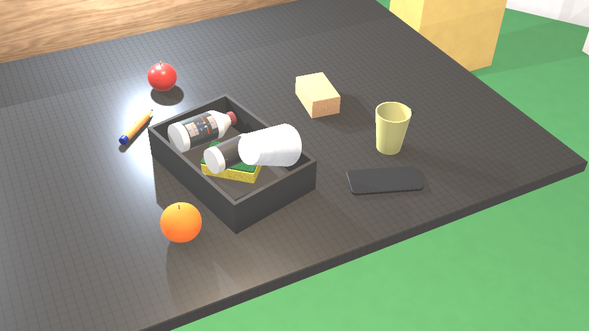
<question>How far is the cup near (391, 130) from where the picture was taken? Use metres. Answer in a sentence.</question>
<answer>Its depth is about 1.36m.</answer>
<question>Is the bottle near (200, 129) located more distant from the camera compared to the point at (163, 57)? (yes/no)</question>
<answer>No</answer>
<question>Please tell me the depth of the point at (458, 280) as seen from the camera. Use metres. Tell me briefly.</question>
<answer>Somewhere near 2.18m.</answer>
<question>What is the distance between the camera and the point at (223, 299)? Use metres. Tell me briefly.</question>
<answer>1.11m or so.</answer>
